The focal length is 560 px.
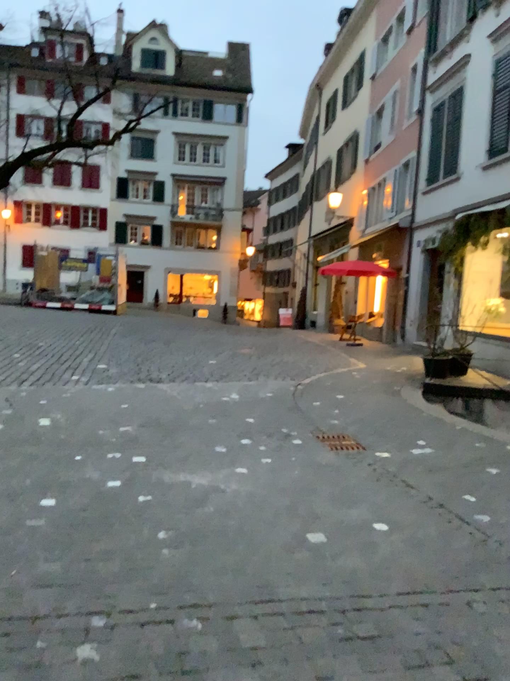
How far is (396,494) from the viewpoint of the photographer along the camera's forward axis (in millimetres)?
4031

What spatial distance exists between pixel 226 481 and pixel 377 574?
1504mm

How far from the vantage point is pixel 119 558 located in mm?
2729

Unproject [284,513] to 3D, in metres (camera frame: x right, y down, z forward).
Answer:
(0.19, 1.14, 3.52)

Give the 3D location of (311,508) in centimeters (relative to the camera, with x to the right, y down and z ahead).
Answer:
(37, 115, 366)

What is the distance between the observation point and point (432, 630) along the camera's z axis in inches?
92.5

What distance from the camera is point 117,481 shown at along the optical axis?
383cm

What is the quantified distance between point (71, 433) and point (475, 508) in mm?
3267

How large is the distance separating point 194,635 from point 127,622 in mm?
273

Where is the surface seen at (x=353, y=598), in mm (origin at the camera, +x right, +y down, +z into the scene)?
(454, 1213, 2551)

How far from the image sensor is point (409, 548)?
3.15 meters

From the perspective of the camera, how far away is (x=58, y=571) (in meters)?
2.56

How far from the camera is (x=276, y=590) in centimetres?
256

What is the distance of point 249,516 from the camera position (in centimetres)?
343

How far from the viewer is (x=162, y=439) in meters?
4.97

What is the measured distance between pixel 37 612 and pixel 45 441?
2455mm
